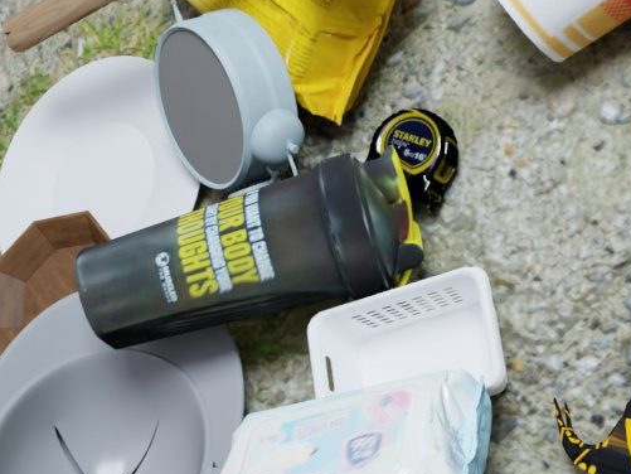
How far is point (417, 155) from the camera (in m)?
0.77
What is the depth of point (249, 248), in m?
0.71
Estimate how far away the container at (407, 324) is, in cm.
74.8
